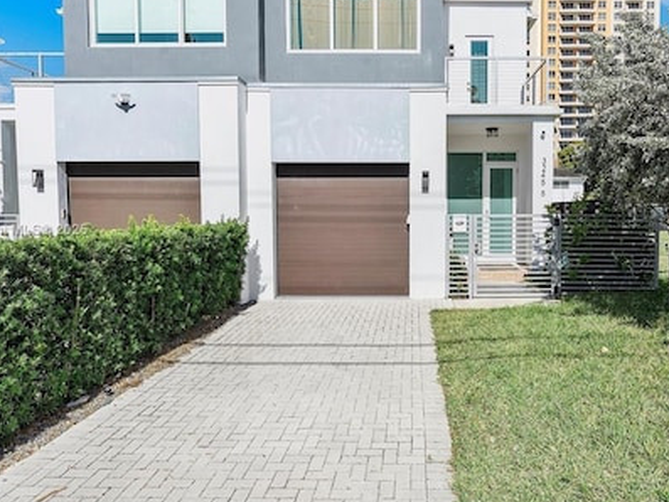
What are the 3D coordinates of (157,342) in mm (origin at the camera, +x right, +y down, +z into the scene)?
(-2340, 1232, 7479)

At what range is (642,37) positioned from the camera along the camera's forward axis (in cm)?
742

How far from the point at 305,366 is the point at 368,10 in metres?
8.25

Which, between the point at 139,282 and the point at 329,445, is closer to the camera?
the point at 329,445

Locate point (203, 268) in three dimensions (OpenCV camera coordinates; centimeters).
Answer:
(-208, 27, 882)

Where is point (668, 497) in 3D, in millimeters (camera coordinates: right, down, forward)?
(2200, 1635, 3175)

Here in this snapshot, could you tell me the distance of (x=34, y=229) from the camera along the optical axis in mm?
11566

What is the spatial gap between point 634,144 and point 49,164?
11074 mm

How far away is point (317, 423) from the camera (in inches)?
197

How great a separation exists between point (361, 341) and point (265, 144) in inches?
204

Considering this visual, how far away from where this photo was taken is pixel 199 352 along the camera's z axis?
773 cm

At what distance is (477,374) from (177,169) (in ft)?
26.0

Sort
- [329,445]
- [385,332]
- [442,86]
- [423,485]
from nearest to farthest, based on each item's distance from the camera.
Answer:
[423,485] < [329,445] < [385,332] < [442,86]

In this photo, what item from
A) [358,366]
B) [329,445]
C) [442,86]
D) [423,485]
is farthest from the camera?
[442,86]

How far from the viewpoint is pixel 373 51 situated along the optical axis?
11.3 metres

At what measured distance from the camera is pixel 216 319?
976cm

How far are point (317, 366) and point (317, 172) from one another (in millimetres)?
5434

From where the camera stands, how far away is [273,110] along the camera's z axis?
11.0 meters

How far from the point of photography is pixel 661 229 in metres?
9.77

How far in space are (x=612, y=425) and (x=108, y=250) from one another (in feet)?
18.2

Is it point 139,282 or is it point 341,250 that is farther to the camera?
point 341,250

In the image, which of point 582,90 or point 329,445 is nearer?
point 329,445

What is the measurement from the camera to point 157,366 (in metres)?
7.17
